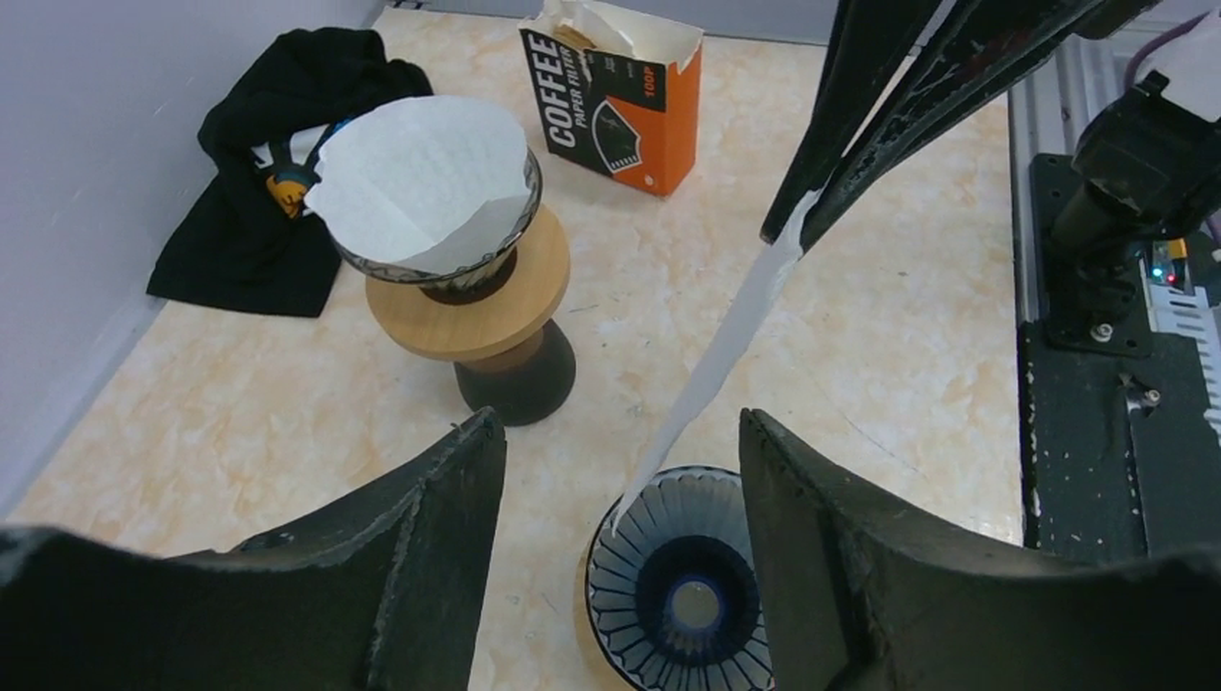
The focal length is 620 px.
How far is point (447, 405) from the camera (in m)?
0.48
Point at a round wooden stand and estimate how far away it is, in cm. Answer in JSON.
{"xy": [490, 305], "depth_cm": 34.6}
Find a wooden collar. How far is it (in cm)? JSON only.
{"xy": [539, 288], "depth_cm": 35.0}
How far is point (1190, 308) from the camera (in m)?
0.47
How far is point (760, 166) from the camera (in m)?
0.58
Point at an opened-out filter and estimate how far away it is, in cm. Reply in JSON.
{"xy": [418, 173], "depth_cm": 32.8}
